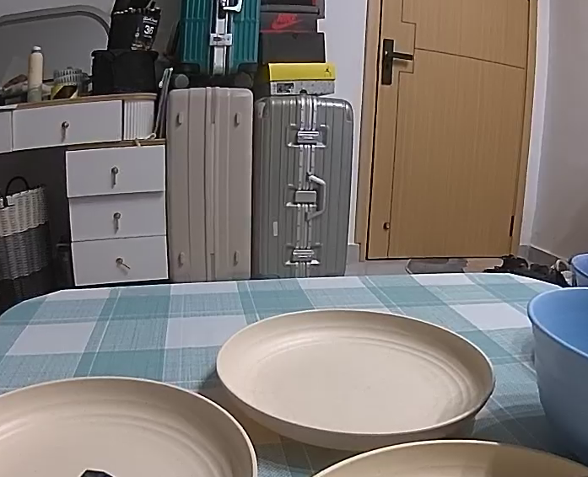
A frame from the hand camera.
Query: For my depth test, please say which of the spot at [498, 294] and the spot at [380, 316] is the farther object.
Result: Looking at the spot at [498, 294] and the spot at [380, 316], the one further back is the spot at [498, 294].
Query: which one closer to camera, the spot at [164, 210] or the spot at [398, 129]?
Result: Of the two, the spot at [164, 210] and the spot at [398, 129], the one nearest the camera is the spot at [164, 210].
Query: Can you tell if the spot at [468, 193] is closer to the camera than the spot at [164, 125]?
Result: no
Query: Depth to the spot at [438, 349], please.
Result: Looking through the camera, the spot at [438, 349] is about 0.45 m away.
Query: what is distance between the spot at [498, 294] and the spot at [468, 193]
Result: The distance separating the spot at [498, 294] and the spot at [468, 193] is roughly 2.43 m.
